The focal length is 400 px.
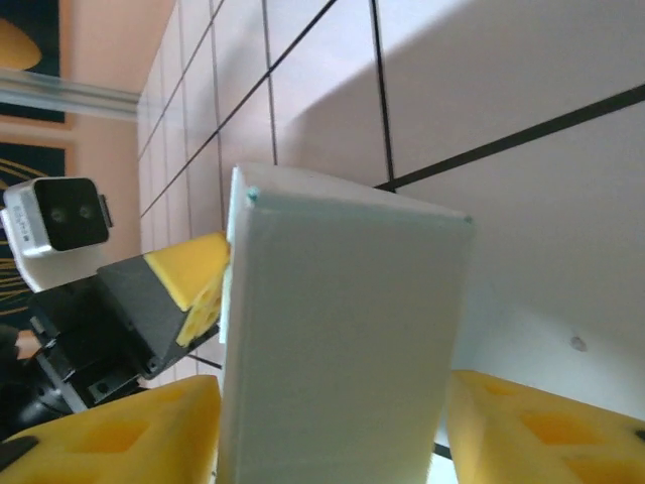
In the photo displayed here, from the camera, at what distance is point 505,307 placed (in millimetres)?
120

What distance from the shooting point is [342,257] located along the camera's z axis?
7.6 centimetres

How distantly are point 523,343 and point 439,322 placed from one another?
4.6 centimetres

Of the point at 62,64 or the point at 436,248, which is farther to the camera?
the point at 62,64

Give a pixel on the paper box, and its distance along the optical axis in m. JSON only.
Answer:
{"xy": [338, 333], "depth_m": 0.078}

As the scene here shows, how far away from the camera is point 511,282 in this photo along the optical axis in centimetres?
11.9

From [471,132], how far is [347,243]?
0.259 ft

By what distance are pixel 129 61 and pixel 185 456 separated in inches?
27.68

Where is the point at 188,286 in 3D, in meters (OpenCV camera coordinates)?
(-0.065, 0.020, 0.194)

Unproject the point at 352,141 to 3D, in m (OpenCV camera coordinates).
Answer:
(0.014, -0.048, 0.183)

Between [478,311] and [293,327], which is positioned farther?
[478,311]

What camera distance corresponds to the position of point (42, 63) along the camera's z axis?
62.0cm

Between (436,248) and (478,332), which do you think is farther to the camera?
(478,332)

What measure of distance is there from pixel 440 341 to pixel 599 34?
0.086 meters

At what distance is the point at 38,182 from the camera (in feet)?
0.716

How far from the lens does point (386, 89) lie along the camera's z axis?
6.43 inches

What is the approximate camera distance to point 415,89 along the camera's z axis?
0.150 metres

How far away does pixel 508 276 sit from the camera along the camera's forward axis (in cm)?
12.0
